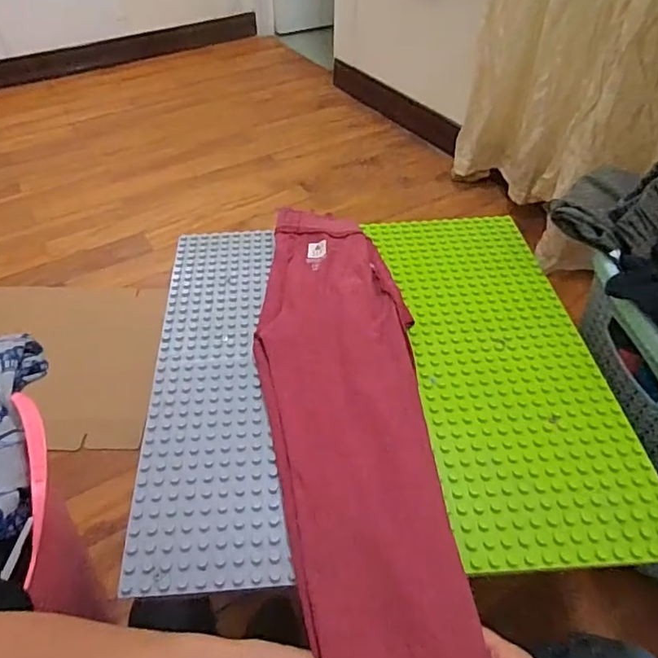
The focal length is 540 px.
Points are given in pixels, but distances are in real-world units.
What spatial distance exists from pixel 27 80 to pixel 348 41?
1.18m

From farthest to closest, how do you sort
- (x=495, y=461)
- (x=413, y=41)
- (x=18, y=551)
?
(x=413, y=41) > (x=495, y=461) > (x=18, y=551)

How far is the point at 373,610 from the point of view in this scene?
0.44 m

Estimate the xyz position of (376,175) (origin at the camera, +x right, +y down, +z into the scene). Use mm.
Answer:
(128, -424, 1468)

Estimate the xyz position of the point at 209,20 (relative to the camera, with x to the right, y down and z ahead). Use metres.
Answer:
(-0.471, -1.213, 2.043)

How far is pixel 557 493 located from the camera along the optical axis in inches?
21.00

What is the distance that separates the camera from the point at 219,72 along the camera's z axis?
193.8 cm

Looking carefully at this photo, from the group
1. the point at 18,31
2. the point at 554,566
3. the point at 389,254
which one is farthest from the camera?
the point at 18,31

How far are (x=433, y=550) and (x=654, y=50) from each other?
92.7 centimetres

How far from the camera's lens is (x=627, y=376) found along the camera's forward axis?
66.9 centimetres

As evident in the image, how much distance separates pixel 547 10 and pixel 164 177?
1000 mm

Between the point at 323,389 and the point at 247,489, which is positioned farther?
the point at 323,389

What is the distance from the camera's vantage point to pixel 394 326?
652mm

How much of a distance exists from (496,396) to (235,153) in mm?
1226

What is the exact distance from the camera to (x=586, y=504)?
52.8 cm

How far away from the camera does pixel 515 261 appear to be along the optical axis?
76.0 centimetres

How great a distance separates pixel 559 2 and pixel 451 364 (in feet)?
2.80

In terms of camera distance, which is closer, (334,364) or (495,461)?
(495,461)

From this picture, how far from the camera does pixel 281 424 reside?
0.56 meters

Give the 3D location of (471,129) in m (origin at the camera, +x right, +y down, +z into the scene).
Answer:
(0.347, -0.490, 1.316)

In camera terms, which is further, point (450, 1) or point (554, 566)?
point (450, 1)

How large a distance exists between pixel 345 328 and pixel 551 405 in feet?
0.79

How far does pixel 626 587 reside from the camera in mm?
783
